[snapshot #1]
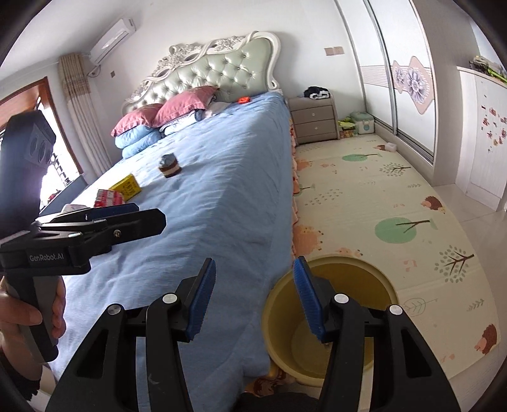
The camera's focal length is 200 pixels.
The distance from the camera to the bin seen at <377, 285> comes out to 13.5 inches.
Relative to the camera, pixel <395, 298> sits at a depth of 11.1 inches.
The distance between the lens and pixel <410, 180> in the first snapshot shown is 34.7 inches.
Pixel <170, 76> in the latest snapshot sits 65.7 inches from the camera.
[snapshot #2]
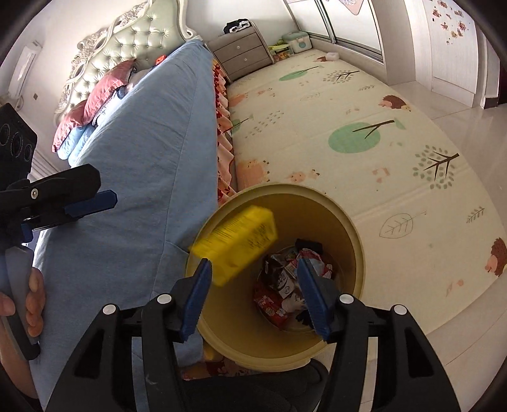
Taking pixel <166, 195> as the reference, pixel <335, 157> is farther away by 11.8 inches.
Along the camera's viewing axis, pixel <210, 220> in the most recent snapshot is 13.9 inches out.
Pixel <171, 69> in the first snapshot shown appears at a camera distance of 63.8 inches.
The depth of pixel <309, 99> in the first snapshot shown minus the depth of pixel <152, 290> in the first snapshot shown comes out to 50.7 inches.
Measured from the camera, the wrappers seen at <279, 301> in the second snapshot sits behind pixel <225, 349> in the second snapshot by 9.2 inches.
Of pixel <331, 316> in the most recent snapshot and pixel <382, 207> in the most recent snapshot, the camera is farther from pixel <382, 207> in the most recent snapshot.
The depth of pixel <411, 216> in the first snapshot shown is 27.6 inches.
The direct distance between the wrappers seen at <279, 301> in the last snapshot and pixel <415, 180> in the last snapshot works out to 21.7 inches.
